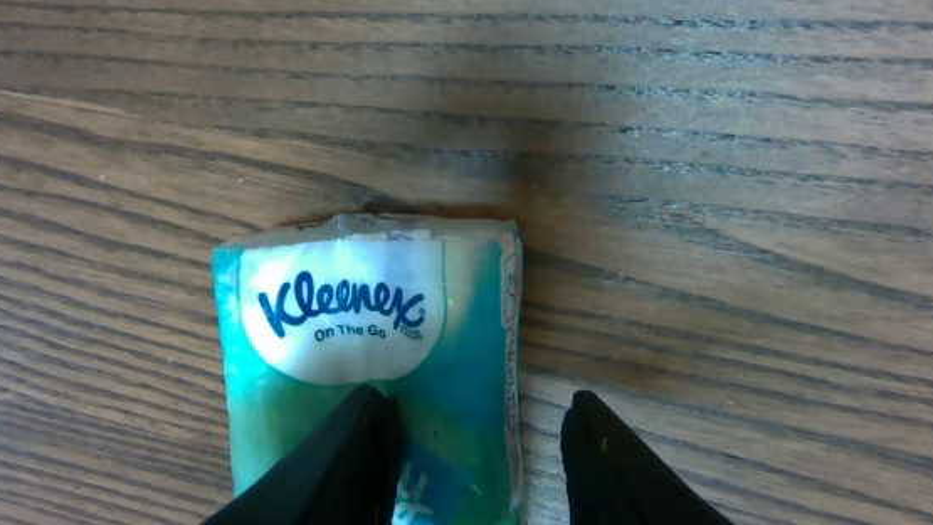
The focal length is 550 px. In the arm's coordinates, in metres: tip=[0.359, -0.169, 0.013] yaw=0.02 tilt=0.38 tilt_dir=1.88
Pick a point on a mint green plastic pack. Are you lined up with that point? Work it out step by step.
Mint green plastic pack: at (367, 298)
Where the gripper would land: (470, 416)
Offset right in the image ≈ -0.016 m
Offset up in the image ≈ 0.021 m
Image right, in the arm's axes = (cos(yaw), sin(yaw)) = (cos(0.02), sin(0.02)) = (1.000, 0.020)
Image up, in the arm's axes = (-sin(yaw), cos(yaw)) = (-0.020, 1.000)
Move = offset right × image right + offset up × image up = -0.016 × (1.000, 0.020) + 0.021 × (-0.020, 1.000) = (-0.016, 0.021) m
New position = tip + move = (0.359, -0.169) + (-0.016, 0.021) = (0.343, -0.148) m
Distance to move = √((-0.016)² + 0.021²) = 0.026 m
Lined up (within 0.02 m)? 0.026 ≥ 0.02, so no
